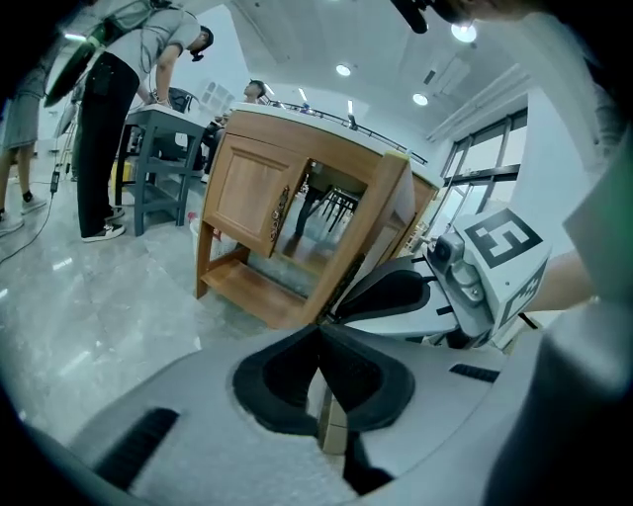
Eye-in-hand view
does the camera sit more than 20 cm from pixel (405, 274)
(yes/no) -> No
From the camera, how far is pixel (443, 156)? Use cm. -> 382.4 cm
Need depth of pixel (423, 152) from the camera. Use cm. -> 448.5 cm
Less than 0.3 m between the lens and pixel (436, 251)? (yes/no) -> Yes
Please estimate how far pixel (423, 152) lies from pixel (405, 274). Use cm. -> 713.6 cm
